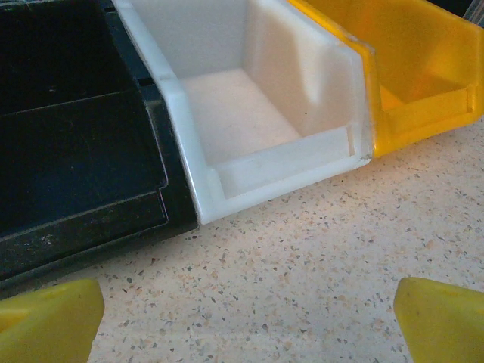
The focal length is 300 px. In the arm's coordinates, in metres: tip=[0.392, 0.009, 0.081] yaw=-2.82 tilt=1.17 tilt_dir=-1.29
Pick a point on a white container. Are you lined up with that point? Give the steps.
White container: at (261, 87)
Where the gripper would land if lowered straight down: (234, 346)
Error right in the picture: about 0.020 m
Error up in the picture: about 0.219 m
Picture right, in the arm's axes = (cos(yaw), sin(yaw)) = (cos(-2.82), sin(-2.82)) = (-0.949, -0.316)
Picture up, in the arm's axes = (-sin(yaw), cos(yaw)) = (0.316, -0.949)
Move = error right * picture right + error up * picture up = 0.020 * (-0.949, -0.316) + 0.219 * (0.316, -0.949) = (0.050, -0.214) m
Goal = tip + move = (0.392, 0.009) + (0.050, -0.214) = (0.442, -0.205) m
Length of the move = sqrt(0.050^2 + (-0.214)^2) = 0.220 m
Lined up (within 0.02 m)? 0.220 >= 0.02, so no
